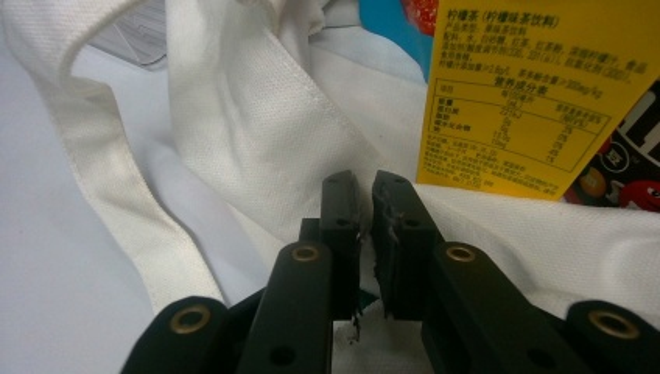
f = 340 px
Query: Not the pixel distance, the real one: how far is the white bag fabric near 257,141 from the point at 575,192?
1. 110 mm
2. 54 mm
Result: 1
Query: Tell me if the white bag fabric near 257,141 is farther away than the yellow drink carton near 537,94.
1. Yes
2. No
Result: 1
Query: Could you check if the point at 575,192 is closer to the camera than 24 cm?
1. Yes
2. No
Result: 1
